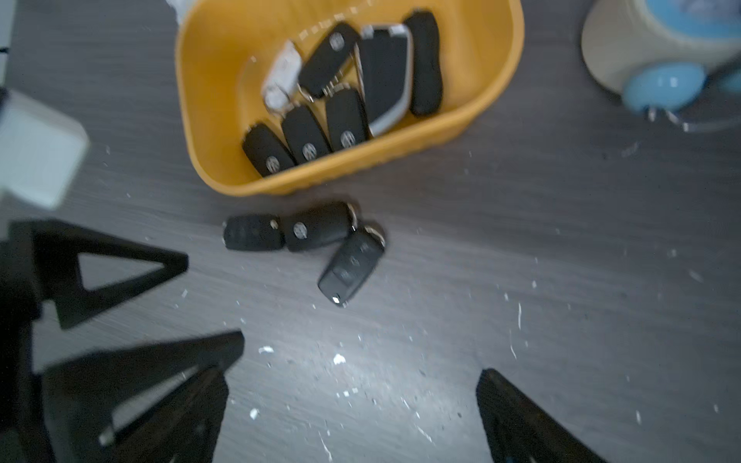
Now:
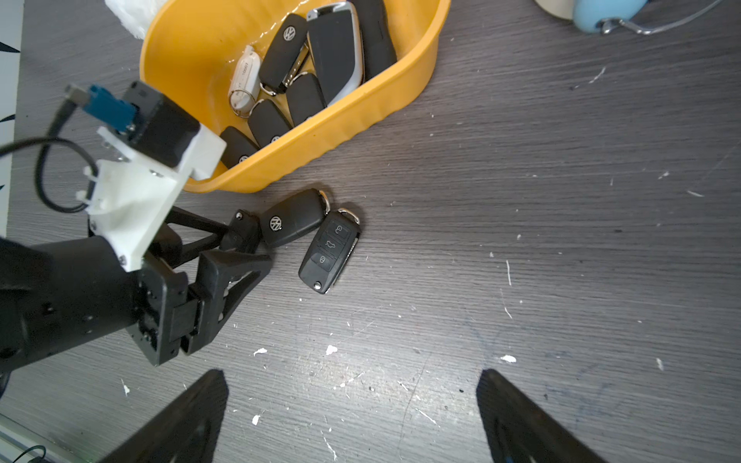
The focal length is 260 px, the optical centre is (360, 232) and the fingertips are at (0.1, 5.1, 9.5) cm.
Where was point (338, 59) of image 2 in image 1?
[387, 85]
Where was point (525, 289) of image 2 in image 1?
[532, 333]
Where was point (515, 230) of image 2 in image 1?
[531, 278]
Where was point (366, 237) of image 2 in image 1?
[389, 259]
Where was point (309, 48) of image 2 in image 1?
[356, 62]
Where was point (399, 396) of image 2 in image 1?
[400, 412]
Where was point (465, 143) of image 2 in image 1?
[498, 187]
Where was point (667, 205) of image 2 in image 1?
[670, 281]
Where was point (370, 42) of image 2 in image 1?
[420, 70]
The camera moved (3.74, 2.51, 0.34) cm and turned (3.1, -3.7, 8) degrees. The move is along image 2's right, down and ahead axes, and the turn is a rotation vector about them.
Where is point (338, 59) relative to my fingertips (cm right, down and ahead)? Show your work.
In image 1: (387, 85)
Lens distortion: small
Corrected for the turn = (387, 85) rotated by (-3.1, 3.7, -8) degrees = (384, 99)
Disparity in x = 384 - 338 = 46 px
Pixels from centre = 384 - 360 = 24 px
Depth = (focal length · move right - pixels from centre · move ahead) / disparity = (260 · 3.74 - 24 · 0.34) / 46 = (972.4 - 8.16) / 46 = 964.24 / 46 = 21.0 cm
Right of the camera ≈ -1.7 cm
Down from the camera ≈ -13.0 cm
From the fingertips = (right, down, depth) - fingertips = (-1.7, -13.0, 21.0) - (0.1, 5.1, 9.5) = (-1.8, -18.1, 11.5) cm
Between the fingers? no
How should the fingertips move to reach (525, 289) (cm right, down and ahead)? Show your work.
In image 1: (532, 333)
Lens distortion: small
Corrected for the turn = (532, 333) rotated by (-3.1, 3.7, -8) degrees = (576, 327)
Disparity in x = 576 - 525 = 51 px
Pixels from centre = 576 - 360 = 216 px
Depth = (focal length · move right - pixels from centre · move ahead) / disparity = (260 · 3.74 - 216 · 0.34) / 51 = (972.4 - 73.44) / 51 = 898.96 / 51 = 17.6 cm
Right of the camera ≈ 11.2 cm
Down from the camera ≈ 3.6 cm
From the fingertips = (right, down, depth) - fingertips = (11.2, 3.6, 17.6) - (0.1, 5.1, 9.5) = (11.1, -1.5, 8.1) cm
Between the fingers? no
